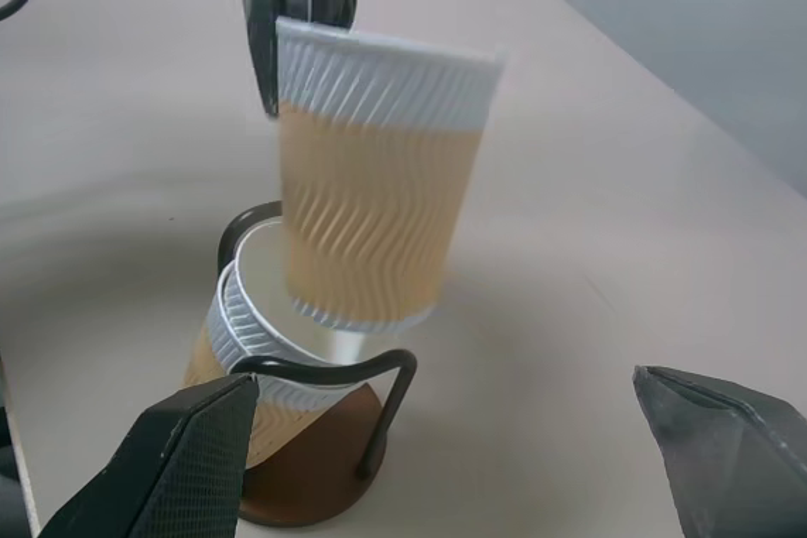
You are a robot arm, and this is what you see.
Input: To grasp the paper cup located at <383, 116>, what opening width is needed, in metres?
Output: roughly 0.054 metres
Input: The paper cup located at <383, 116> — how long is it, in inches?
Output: roughly 3.4 inches
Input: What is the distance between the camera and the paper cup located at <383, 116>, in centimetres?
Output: roughly 14.1 centimetres
